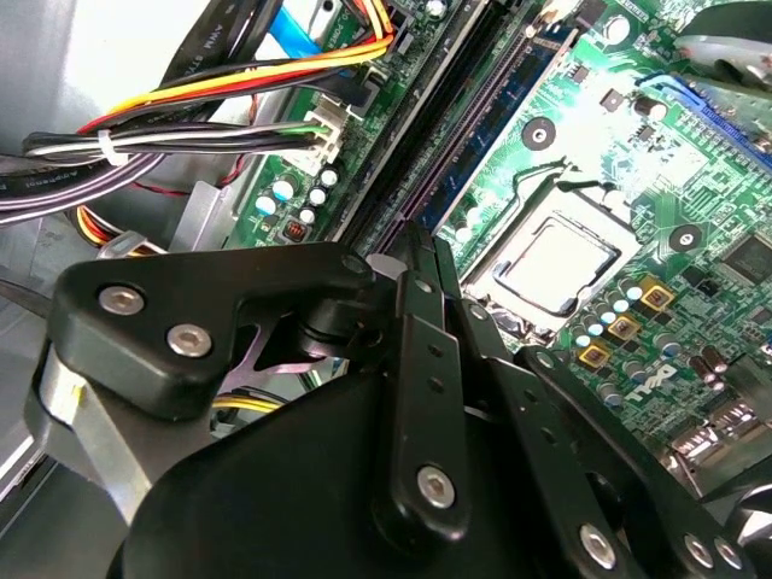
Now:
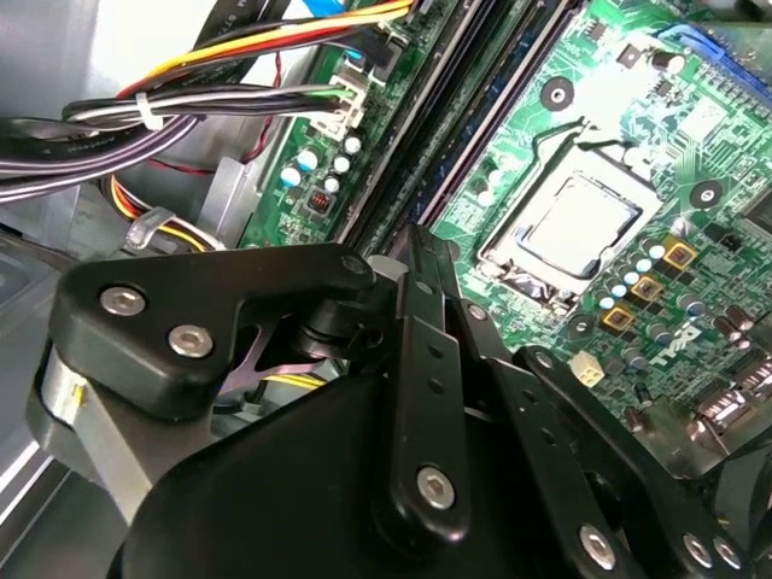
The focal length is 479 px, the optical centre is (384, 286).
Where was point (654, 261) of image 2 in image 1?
[631, 301]
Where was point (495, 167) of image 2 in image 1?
[474, 203]
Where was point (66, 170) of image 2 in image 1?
[25, 205]
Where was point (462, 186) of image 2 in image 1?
[441, 220]
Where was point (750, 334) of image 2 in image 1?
[725, 375]
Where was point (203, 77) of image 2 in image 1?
[170, 115]
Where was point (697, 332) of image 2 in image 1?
[673, 370]
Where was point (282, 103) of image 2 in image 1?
[253, 142]
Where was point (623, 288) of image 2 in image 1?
[599, 327]
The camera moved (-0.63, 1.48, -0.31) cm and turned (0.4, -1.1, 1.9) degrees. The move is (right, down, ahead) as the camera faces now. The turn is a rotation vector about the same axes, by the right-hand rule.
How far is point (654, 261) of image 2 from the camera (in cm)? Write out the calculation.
Match in image 1: (631, 301)
Lens distortion: small
Corrected for the turn = (631, 301) rotated by (-0.4, 1.1, -1.9) degrees = (643, 296)
Disparity in y = 296 - 261 = 35 px
Pixels from centre = 296 - 286 = 10 px
Depth = (focal length * move down - pixels from centre * move ahead) / disparity = (479 * 1.48 - 10 * (-0.31)) / 35 = (708.92 - (-3.1)) / 35 = 712.02 / 35 = 20.3 cm
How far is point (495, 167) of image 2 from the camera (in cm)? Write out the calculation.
Match in image 1: (474, 203)
Lens distortion: small
Corrected for the turn = (474, 203) rotated by (-0.4, 1.1, -1.9) degrees = (481, 203)
Disparity in y = 203 - 167 = 36 px
Pixels from centre = 203 - 286 = -83 px
Depth = (focal length * move down - pixels from centre * move ahead) / disparity = (479 * 1.48 - (-83) * (-0.31)) / 36 = (708.92 - 25.73) / 36 = 683.19 / 36 = 19.0 cm
